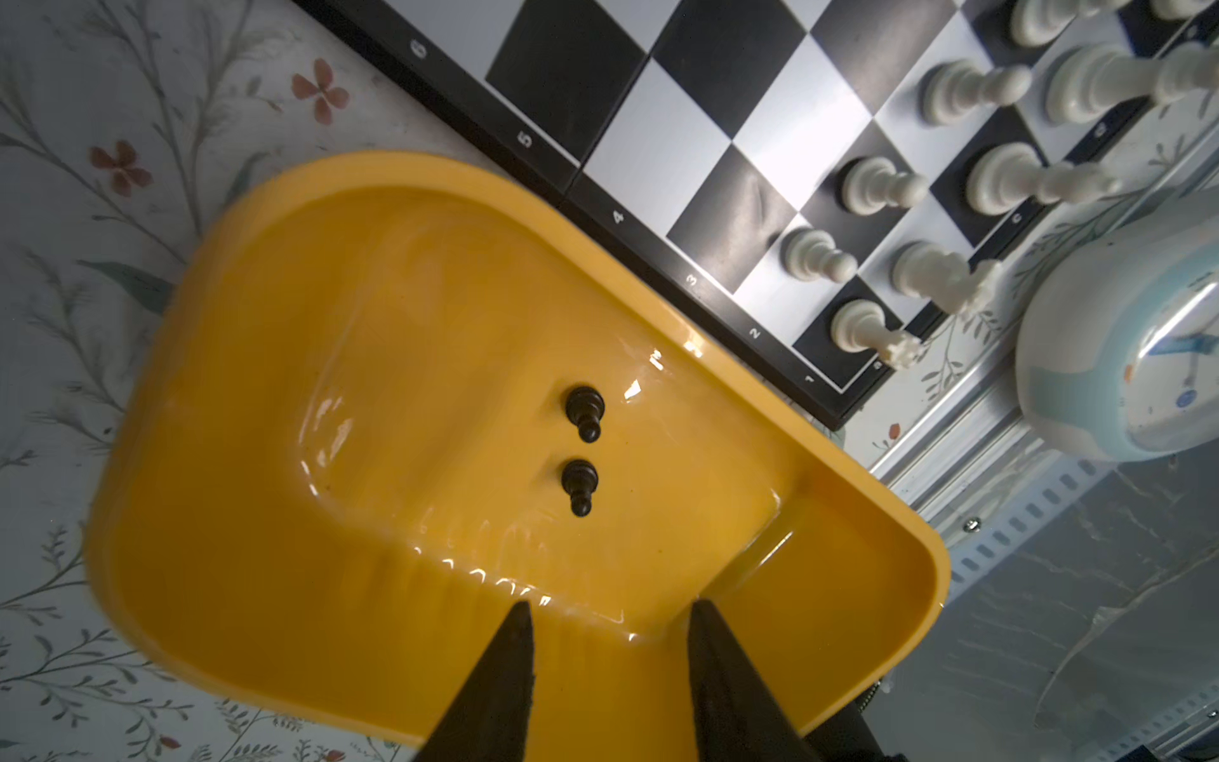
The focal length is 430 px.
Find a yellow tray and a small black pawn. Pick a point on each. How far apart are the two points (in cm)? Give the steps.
Yellow tray: at (332, 514), depth: about 17.3 cm
Small black pawn: at (578, 480), depth: about 17.5 cm
Difference across the image: about 10.0 cm
Depth difference = 17.5 - 17.3 = 0.2 cm
Straight-line distance = sqrt(difference across the image^2 + depth difference^2) = sqrt(10.0^2 + 0.2^2) = 10.0 cm
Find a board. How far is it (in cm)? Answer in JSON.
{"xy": [687, 120], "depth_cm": 12.4}
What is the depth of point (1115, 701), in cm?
35.4
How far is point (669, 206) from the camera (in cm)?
13.4
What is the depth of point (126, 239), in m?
0.132
